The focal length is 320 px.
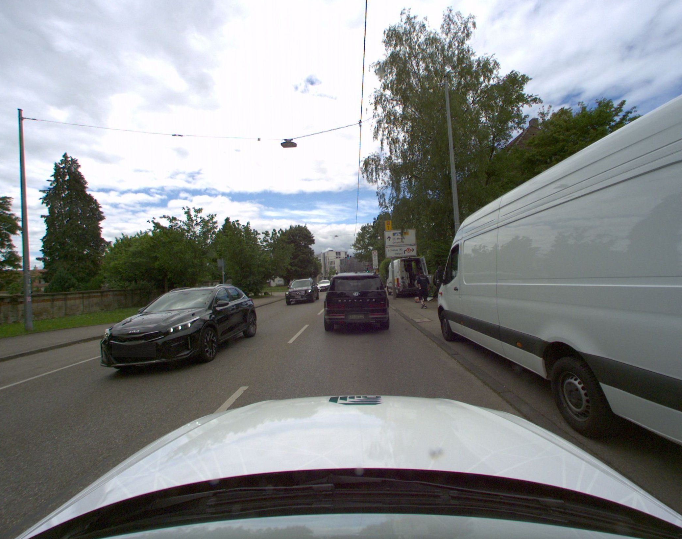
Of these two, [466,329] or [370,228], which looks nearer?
[466,329]

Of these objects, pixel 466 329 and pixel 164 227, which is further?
pixel 164 227

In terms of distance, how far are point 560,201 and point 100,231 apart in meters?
56.7

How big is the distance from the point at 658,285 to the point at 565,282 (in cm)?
91

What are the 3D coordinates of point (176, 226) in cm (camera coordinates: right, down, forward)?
(-1047, -271, 2076)

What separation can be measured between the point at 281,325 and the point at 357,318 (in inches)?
133

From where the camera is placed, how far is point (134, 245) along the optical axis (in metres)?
23.1

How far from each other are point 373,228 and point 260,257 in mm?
34616

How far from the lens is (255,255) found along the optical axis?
29636mm

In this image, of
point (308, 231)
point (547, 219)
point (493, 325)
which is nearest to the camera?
point (547, 219)

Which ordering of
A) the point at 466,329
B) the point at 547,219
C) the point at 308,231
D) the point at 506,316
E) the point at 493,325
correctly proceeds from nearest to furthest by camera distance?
the point at 547,219 → the point at 506,316 → the point at 493,325 → the point at 466,329 → the point at 308,231

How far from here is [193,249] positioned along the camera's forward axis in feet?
64.9

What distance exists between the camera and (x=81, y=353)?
8.67 meters

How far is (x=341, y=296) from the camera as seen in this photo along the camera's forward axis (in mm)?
8472

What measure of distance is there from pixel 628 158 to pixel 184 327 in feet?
21.9

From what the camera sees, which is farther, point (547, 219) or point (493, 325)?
point (493, 325)

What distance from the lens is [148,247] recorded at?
22.4 metres

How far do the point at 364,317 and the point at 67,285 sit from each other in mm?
28701

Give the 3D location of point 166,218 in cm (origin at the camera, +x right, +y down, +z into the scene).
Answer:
(-1008, -292, 1891)

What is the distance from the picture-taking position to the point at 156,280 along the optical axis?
1062 inches

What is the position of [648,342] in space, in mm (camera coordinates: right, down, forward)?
(2066, 485, 2067)

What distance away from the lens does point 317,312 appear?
47.6 feet

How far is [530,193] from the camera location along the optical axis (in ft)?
11.8
